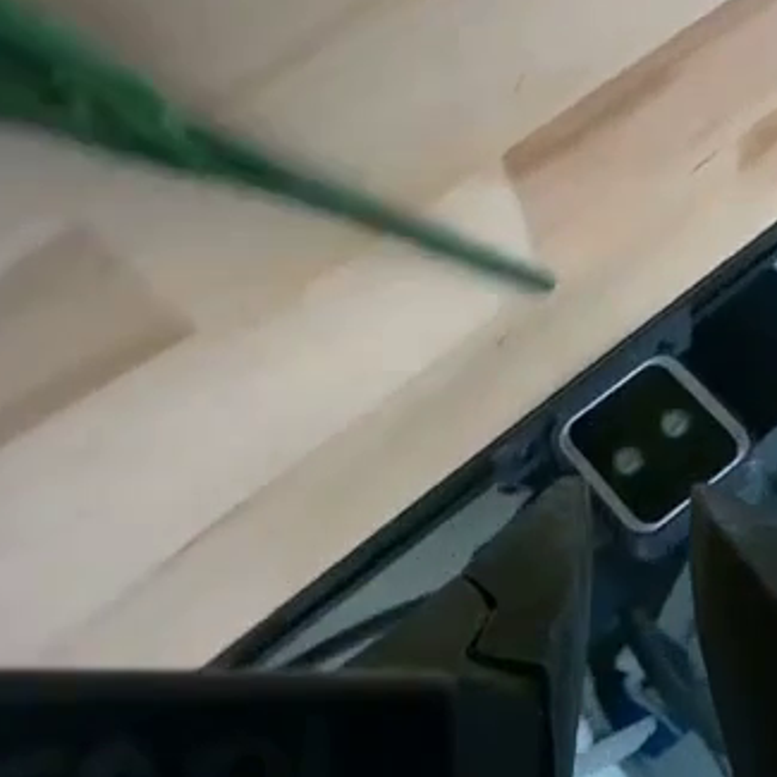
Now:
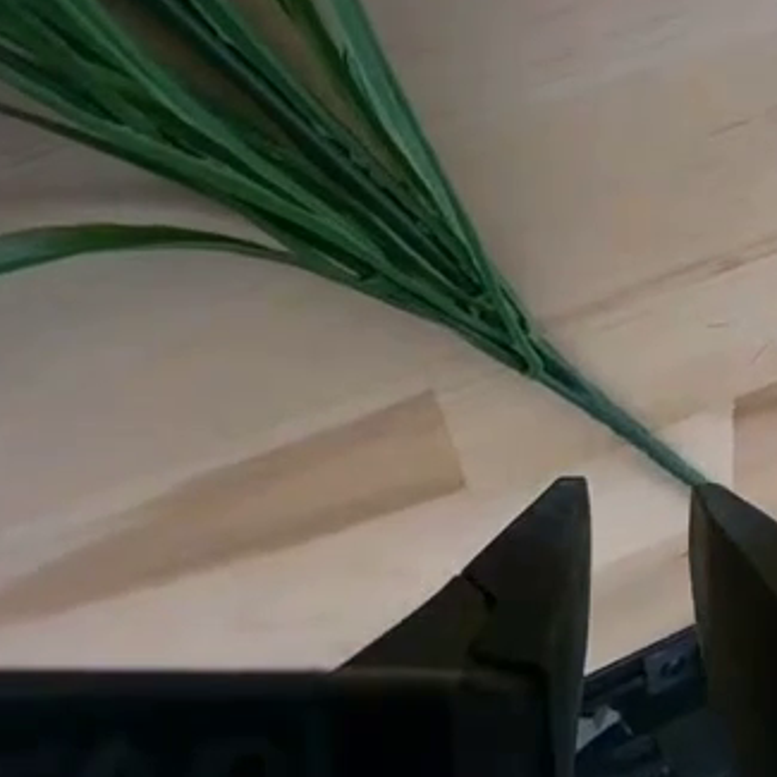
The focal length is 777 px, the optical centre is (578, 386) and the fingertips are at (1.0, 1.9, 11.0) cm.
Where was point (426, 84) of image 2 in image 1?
out of view
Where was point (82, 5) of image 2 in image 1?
out of view
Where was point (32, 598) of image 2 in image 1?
out of view
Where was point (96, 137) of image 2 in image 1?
out of view
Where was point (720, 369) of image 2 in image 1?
[474, 116]
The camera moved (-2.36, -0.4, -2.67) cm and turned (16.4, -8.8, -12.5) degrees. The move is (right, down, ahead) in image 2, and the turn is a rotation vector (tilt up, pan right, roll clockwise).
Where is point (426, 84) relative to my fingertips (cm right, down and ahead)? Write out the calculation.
Same point in image 1: out of view, so can't triangulate
Depth: about 12.2 cm
Right of the camera = (x - centre x) * depth / focal length = (426 - 578) * 12.2 / 777 = -2.4 cm
Down from the camera = (y - centre y) * depth / focal length = (84 - 386) * 12.2 / 777 = -4.7 cm
Offset = (right, down, depth) - fingertips = (-2.4, -4.7, 12.2) - (1.0, 1.9, 11.0) = (-3.4, -6.6, 1.2) cm
If I closed now, would that point be between the fingertips? no
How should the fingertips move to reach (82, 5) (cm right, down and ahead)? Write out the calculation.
Same point in image 1: out of view, so can't triangulate
Depth: about 9.2 cm
Right of the camera: about -6.0 cm
Down from the camera: about -4.6 cm
Offset = (right, down, depth) - fingertips = (-6.0, -4.6, 9.2) - (1.0, 1.9, 11.0) = (-7.0, -6.5, -1.8) cm
If I closed now, would that point be between the fingertips? no
